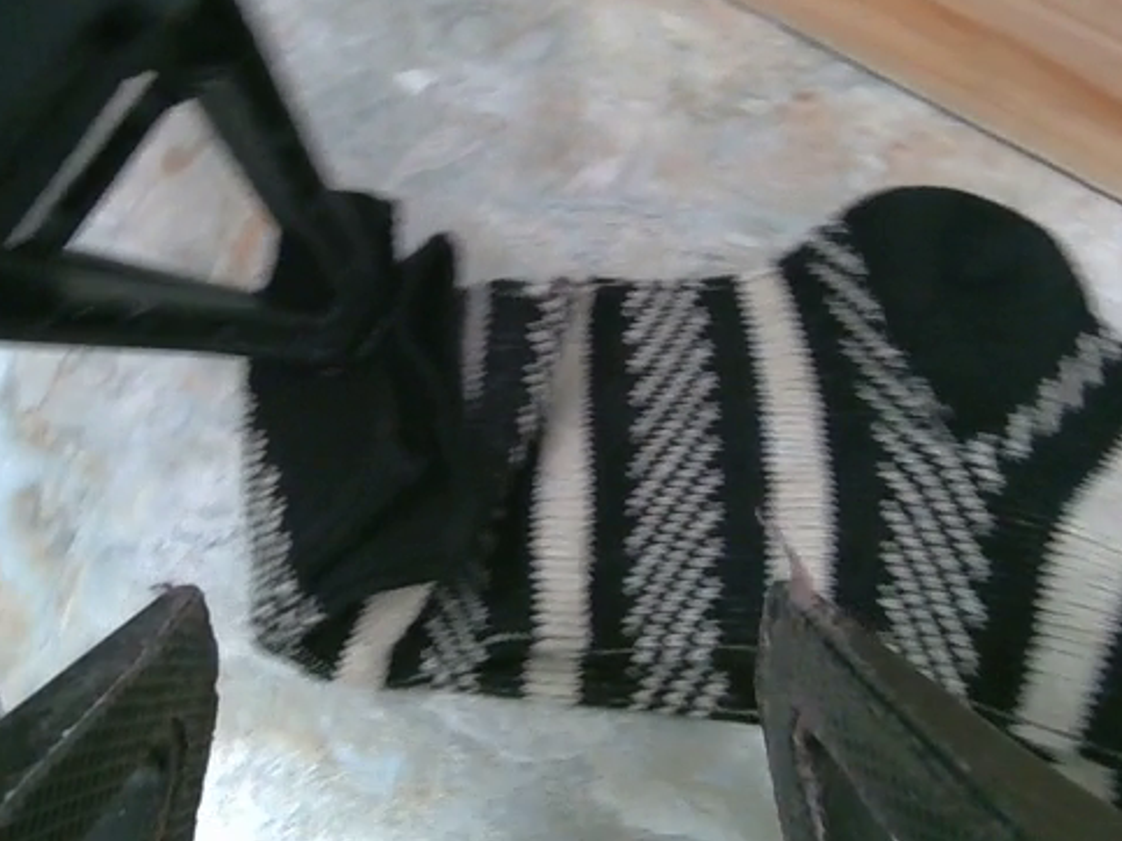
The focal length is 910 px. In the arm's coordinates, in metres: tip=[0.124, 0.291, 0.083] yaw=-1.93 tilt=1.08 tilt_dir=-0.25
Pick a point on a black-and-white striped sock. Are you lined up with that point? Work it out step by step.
Black-and-white striped sock: at (521, 505)
Going straight down, the gripper lands at: (576, 753)
Offset right in the picture ≈ -0.006 m
Offset up in the picture ≈ 0.041 m
Picture right, in the arm's axes = (cos(yaw), sin(yaw)) = (cos(-1.93), sin(-1.93)) = (-0.352, -0.936)
Picture up, in the arm's axes = (-sin(yaw), cos(yaw)) = (0.936, -0.352)
Move = offset right × picture right + offset up × picture up = -0.006 × (-0.352, -0.936) + 0.041 × (0.936, -0.352) = (0.040, -0.009) m
Goal = tip + move = (0.124, 0.291) + (0.040, -0.009) = (0.164, 0.282) m
Distance to move = √(0.040² + (-0.009)²) = 0.041 m
Lined up (within 0.02 m)? 0.041 ≥ 0.02, so no
